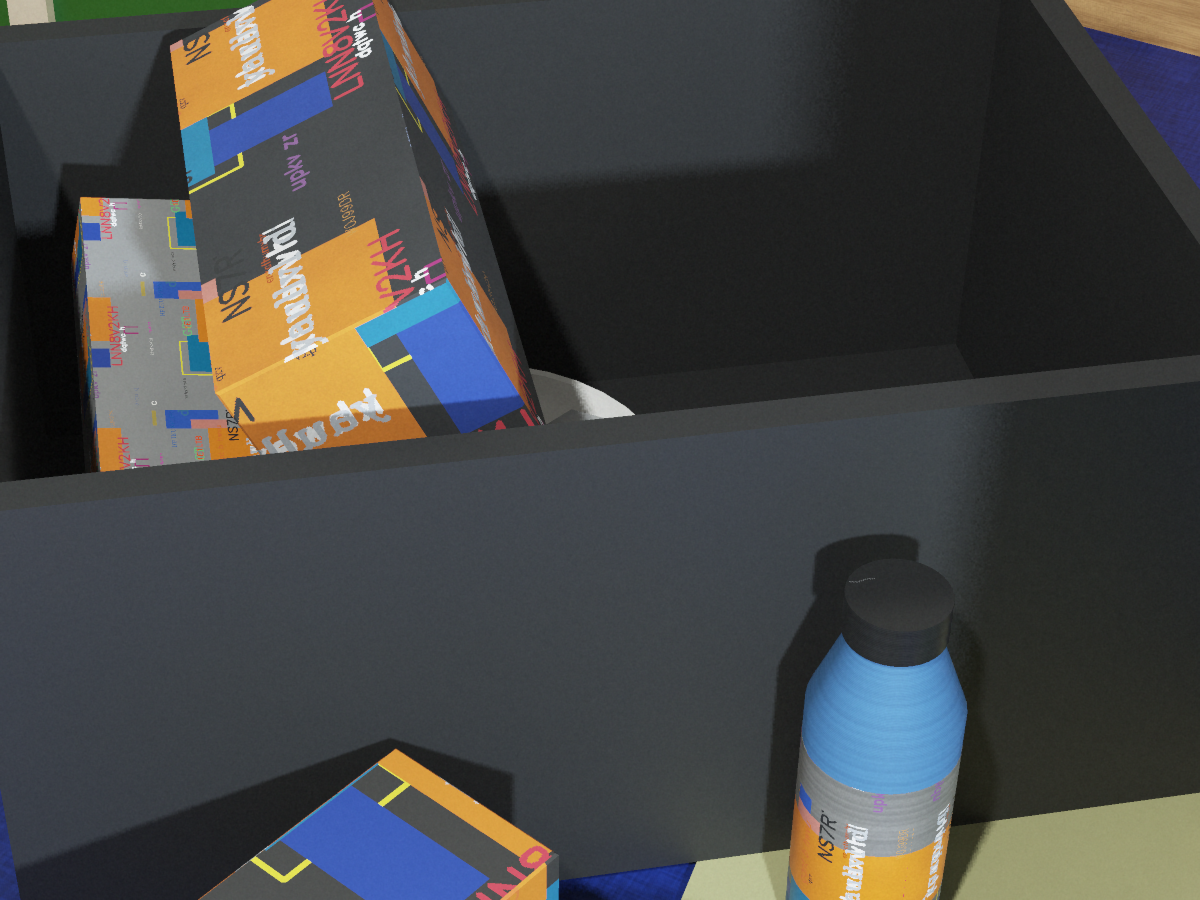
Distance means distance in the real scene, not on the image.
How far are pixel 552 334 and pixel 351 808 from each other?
301mm

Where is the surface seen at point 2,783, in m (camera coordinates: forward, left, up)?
(0.707, 0.168, -0.094)

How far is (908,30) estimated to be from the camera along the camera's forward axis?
90.7 cm

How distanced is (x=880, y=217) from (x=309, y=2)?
0.251 meters

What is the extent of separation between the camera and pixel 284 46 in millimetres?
804

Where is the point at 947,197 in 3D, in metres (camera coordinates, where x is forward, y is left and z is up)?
(0.956, -0.132, 0.096)

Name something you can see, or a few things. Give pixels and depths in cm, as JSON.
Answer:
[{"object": "box", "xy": [340, 234], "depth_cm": 71.3}]

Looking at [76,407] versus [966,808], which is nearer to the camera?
[966,808]

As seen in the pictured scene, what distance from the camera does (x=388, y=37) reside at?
2.612ft

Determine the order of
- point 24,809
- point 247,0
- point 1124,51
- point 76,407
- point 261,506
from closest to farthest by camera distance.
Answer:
point 261,506, point 24,809, point 76,407, point 1124,51, point 247,0

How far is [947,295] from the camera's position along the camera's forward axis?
0.986 metres

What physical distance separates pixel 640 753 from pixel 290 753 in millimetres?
105

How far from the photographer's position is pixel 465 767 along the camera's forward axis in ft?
2.428

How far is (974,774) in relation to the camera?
786 mm

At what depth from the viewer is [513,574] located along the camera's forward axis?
2.287 feet

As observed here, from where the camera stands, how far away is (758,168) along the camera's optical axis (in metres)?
0.931

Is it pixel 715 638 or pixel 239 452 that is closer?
pixel 715 638

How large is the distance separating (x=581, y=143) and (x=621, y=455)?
257 mm
